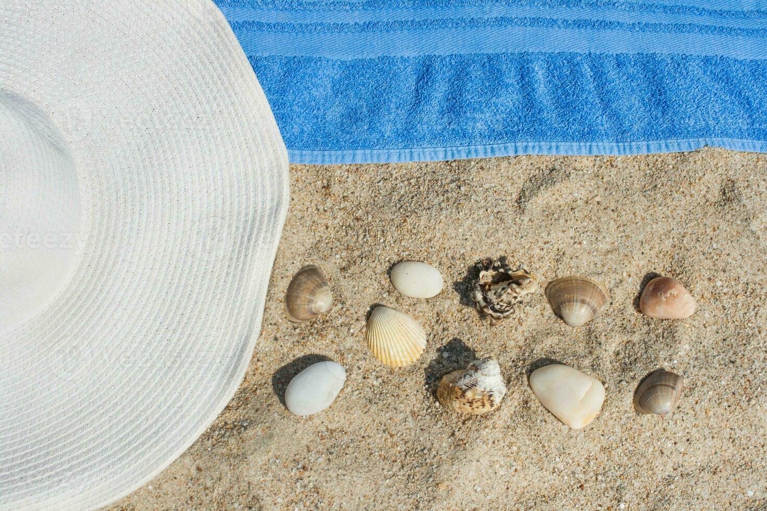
What distance separates the brown clam shell at (x=577, y=299) from the camera? Tell me briefly.
Roughly 47.1 cm from the viewpoint.
Length of the white oval stone at (x=568, y=393)? Tell me briefly.
I'd say 5.5 cm.
Ignore everything else; how wide is the brown clam shell at (x=577, y=299)? Tell me briefly.
The brown clam shell at (x=577, y=299): about 4.7 cm.
Could you tell me the width of the oyster shell at (x=502, y=289)? Tell me briefly.
I'd put it at 4.6 cm.
Find the depth of the white oval stone at (x=568, y=393). Tell me briefly.
About 45.6 cm from the camera.
